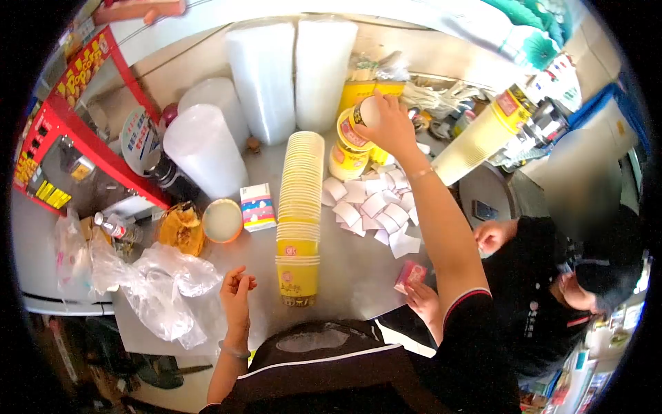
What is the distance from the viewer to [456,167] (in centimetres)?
63.2

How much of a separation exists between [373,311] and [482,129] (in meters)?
0.621

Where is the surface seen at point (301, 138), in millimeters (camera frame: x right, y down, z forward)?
(-95, -211, 599)

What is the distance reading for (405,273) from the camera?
606mm

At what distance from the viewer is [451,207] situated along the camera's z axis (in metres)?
0.296

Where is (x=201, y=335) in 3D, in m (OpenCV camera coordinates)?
(-0.383, 0.367, 0.444)

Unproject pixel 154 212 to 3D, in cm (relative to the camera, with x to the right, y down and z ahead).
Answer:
(-56.4, 0.9, 49.0)

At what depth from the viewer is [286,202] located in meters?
0.536

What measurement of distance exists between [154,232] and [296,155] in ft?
1.829

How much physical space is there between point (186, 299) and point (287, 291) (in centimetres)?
32.1

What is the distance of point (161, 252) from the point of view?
1.363ft

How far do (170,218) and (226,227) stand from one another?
0.747ft

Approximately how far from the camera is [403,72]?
60.7 centimetres

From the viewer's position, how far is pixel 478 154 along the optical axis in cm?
53.9

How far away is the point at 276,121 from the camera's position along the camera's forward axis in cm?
62.6

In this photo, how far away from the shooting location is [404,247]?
626 millimetres
